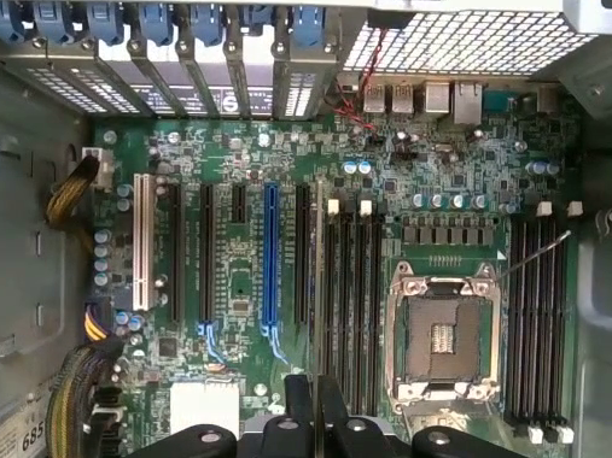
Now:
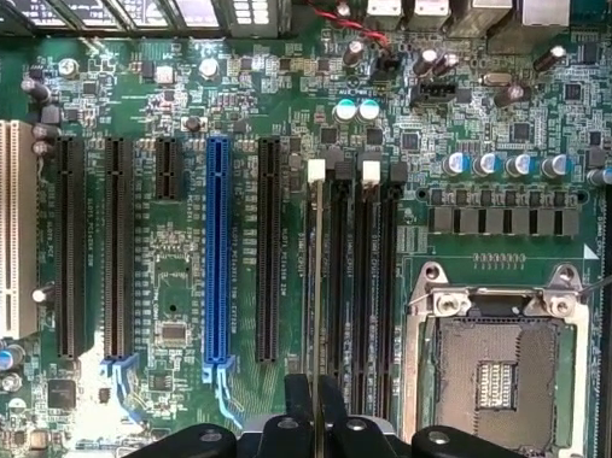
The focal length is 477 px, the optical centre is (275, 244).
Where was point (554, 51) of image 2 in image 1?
[476, 133]
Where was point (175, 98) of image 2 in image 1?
[242, 158]
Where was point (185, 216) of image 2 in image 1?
[248, 232]
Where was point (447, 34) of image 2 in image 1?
[412, 119]
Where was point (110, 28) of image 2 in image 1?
[200, 113]
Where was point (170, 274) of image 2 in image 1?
[239, 269]
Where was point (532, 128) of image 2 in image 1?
[465, 178]
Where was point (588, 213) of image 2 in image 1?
[500, 231]
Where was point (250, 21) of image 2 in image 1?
[293, 110]
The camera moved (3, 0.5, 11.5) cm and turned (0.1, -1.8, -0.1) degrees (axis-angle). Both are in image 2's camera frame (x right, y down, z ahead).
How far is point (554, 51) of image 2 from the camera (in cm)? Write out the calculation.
In image 1: (476, 133)
Lens distortion: small
Without the rotation = (476, 133) rotated by (-0.1, 1.8, 0.1) degrees = (494, 133)
Disparity in y = 133 - 51 = 82 px
Pixels from centre = 133 - 244 = -111 px
Depth = (focal length * move down - pixels from centre * move ahead) / disparity = (477 * 0.5 - (-111) * 11.5) / 82 = (238.5 - (-1276.5)) / 82 = 1515 / 82 = 18.5 cm
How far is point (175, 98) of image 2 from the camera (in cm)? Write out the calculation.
In image 1: (242, 158)
Lens distortion: small
Without the rotation = (242, 158) rotated by (-0.1, 1.8, 0.1) degrees = (257, 159)
Disparity in x = 257 - 175 = 82 px
Pixels from centre = 257 - 275 = -18 px
Depth = (focal length * move right - pixels from centre * move ahead) / disparity = (477 * 3 - (-18) * 11.5) / 82 = (1431 - (-207)) / 82 = 1638 / 82 = 20.0 cm
